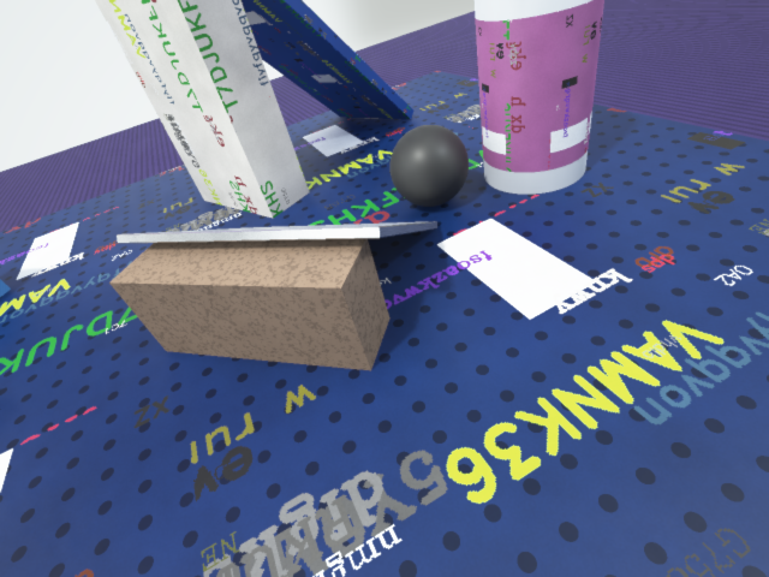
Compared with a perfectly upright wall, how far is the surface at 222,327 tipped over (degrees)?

0

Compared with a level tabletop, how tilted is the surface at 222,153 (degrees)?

90

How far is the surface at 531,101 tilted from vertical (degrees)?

0

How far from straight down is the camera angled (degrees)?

51

